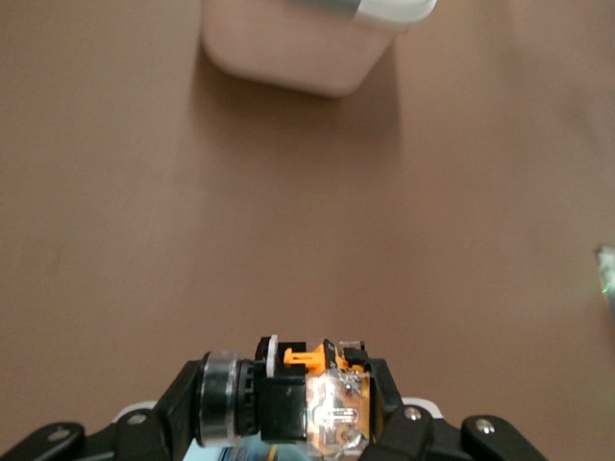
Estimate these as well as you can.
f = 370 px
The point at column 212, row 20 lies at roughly 35.6 cm from the camera.
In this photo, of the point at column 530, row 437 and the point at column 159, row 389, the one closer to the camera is the point at column 159, row 389.
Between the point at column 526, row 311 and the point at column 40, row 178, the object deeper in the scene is the point at column 526, row 311.
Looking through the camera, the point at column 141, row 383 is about 29.9 cm away.
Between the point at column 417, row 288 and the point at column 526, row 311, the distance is 14.5 cm.
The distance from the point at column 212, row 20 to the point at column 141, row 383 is 33.4 cm.
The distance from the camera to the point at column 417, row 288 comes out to 40.2 cm.
